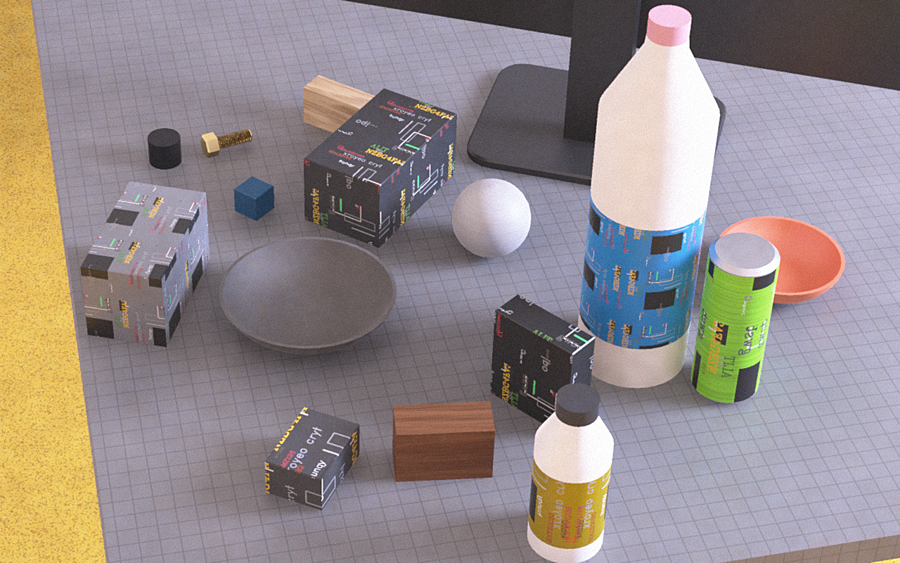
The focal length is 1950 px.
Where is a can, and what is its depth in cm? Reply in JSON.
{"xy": [734, 317], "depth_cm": 146.1}
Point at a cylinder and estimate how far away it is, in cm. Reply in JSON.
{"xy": [164, 148], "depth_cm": 172.8}
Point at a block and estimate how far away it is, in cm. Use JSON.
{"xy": [331, 103], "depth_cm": 177.6}
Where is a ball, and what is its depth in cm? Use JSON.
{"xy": [491, 217], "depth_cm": 161.1}
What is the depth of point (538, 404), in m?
1.49
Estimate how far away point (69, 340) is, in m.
2.89
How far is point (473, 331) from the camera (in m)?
1.58
